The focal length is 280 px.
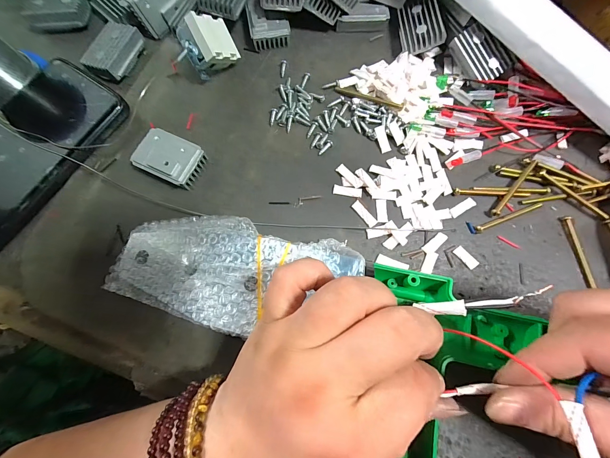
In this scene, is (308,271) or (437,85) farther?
(437,85)

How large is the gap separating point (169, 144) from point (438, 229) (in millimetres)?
206

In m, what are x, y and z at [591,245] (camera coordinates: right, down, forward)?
(0.208, 0.012, 0.204)

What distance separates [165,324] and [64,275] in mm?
82

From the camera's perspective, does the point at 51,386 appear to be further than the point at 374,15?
Yes

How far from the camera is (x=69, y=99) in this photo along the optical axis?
262mm

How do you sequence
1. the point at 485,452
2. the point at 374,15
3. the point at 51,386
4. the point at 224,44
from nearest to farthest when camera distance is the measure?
the point at 485,452 → the point at 224,44 → the point at 374,15 → the point at 51,386

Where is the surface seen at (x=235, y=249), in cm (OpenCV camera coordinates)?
(-4.4, 1.3, 17.7)

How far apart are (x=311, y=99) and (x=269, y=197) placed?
3.56 inches

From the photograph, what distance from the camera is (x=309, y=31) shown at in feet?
0.821

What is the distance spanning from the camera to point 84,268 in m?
0.198

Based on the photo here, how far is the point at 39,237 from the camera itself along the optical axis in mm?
197

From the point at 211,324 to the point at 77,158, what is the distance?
0.535 ft

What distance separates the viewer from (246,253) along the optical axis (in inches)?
6.96

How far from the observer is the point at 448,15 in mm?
230

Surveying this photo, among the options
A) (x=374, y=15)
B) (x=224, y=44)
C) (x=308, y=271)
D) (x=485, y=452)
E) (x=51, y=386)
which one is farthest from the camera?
(x=51, y=386)

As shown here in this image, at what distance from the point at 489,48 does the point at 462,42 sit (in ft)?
0.072

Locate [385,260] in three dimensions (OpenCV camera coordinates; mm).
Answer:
(57, 22, 199)

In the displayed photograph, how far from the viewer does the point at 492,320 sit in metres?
0.171

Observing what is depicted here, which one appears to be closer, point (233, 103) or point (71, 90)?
point (233, 103)

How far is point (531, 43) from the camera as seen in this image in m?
0.200

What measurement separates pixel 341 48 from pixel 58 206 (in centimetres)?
25.8

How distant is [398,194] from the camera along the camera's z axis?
0.210 meters
